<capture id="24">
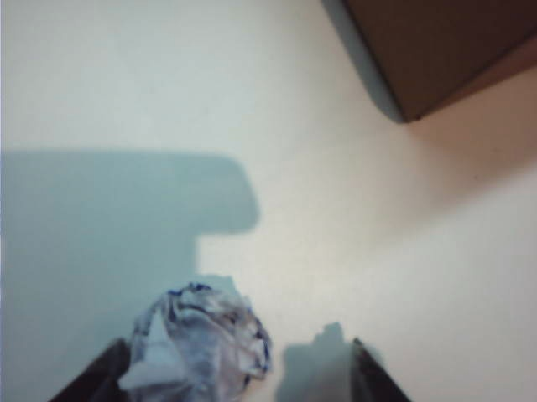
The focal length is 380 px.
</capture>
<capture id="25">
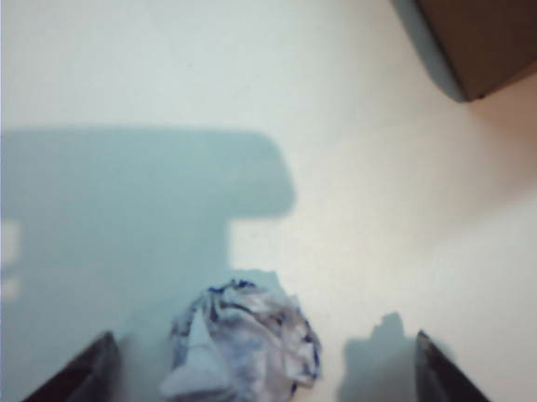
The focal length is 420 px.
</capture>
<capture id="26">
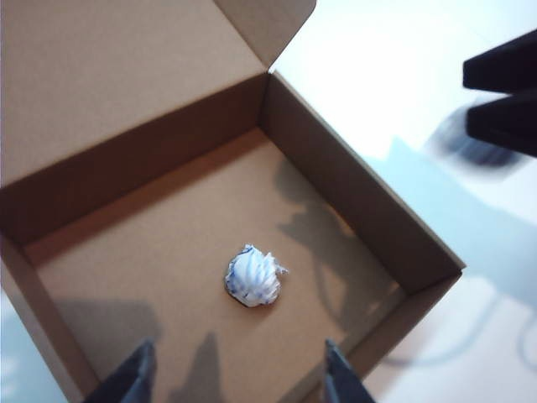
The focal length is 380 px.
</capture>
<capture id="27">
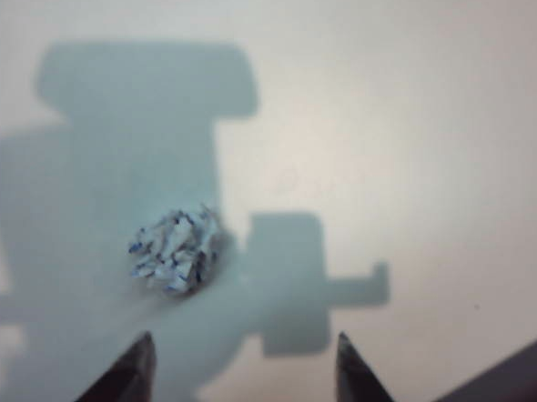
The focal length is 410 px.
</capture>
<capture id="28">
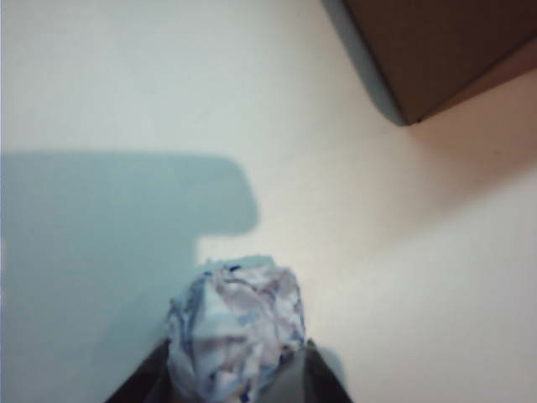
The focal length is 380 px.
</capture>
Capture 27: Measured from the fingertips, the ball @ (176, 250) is 3 in away.
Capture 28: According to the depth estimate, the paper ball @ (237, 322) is 4 in from the camera.
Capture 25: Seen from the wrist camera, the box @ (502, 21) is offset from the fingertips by 2 in to the right.
